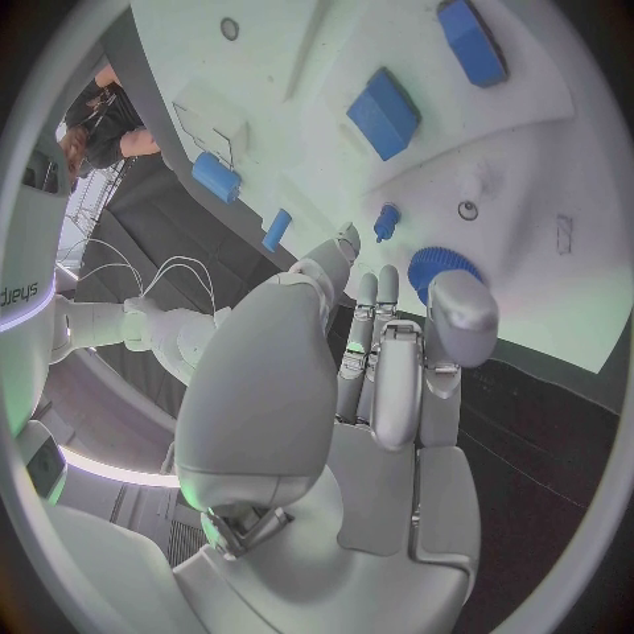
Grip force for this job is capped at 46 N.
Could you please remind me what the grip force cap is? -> The grip force is capped at 46 N.
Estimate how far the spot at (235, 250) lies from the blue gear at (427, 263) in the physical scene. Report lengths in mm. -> roughly 1242 millimetres
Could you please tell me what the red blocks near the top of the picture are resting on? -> They're blue, on a white surface.
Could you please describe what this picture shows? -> A grey robotic hand reaches toward a pale work surface scattered with several plastic parts, with another robot arm off to the left.
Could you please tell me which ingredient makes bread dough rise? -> Yeast, usually.
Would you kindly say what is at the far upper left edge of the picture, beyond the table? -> A person in dark clothing.
